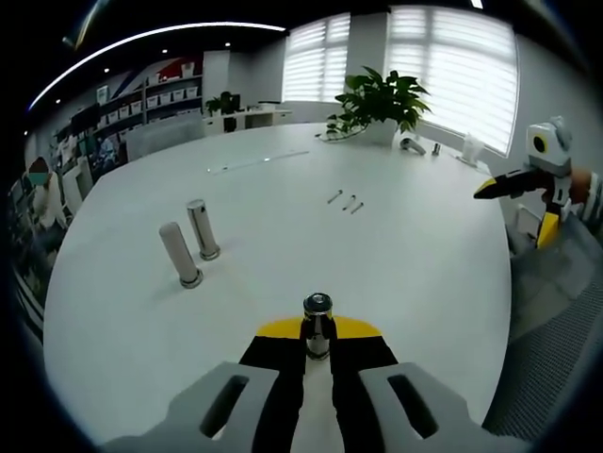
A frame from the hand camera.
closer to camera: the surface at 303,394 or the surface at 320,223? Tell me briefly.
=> That's the surface at 303,394.
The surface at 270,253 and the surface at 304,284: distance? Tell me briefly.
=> Just about 55mm.
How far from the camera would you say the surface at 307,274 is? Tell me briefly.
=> Somewhere near 193mm.
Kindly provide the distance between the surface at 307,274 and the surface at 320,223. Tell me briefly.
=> Approximately 90mm.
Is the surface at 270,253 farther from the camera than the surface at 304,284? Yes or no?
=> Yes.
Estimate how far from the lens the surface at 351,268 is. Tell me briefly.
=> 202mm, roughly.
